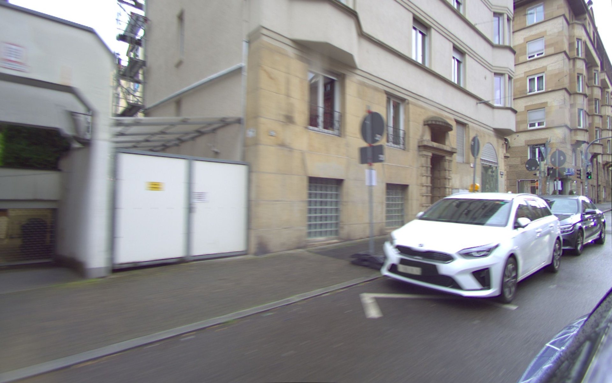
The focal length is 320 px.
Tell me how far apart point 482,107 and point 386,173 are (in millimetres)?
8739

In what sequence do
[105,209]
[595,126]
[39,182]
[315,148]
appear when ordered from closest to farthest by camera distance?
1. [105,209]
2. [315,148]
3. [39,182]
4. [595,126]

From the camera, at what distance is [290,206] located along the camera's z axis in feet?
25.0

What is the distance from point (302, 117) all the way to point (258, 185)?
2.11 m

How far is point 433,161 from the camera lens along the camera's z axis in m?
13.0

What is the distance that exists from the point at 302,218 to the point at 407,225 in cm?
314

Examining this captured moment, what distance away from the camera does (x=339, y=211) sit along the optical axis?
29.7ft

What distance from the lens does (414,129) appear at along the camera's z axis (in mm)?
11320

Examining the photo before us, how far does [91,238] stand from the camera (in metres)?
5.04

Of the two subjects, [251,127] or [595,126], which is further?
[595,126]

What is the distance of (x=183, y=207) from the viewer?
20.4ft

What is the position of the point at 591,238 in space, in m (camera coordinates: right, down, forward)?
(7.54, 1.28, 8.25)

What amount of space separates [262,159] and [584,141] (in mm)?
37174

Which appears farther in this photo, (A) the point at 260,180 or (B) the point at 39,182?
(B) the point at 39,182

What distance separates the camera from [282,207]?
7.45 m

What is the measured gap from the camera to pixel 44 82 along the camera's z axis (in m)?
4.81

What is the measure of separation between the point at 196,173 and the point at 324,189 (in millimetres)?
3535

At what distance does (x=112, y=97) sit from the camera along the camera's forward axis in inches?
210

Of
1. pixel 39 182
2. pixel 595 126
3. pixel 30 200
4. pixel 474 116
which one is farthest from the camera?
pixel 595 126

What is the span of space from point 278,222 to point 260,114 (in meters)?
2.41

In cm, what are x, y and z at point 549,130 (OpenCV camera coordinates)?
(2267, -503, 2902)

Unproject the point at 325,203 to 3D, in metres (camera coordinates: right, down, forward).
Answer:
(0.66, 0.41, 8.75)

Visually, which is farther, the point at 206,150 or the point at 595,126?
the point at 595,126
